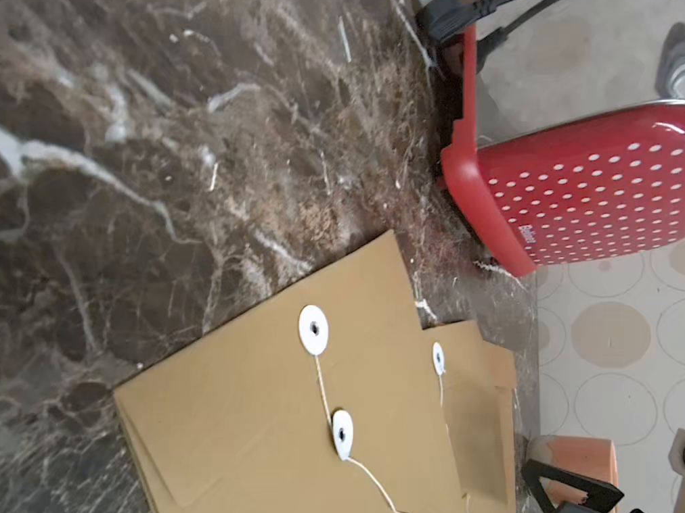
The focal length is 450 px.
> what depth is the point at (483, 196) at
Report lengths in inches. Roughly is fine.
17 in
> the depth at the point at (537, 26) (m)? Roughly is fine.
0.43 m
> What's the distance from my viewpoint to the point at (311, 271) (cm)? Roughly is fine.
25 cm
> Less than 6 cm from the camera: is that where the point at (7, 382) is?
no
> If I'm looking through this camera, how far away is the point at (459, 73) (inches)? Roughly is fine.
20 in
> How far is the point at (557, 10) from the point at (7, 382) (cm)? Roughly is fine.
46 cm
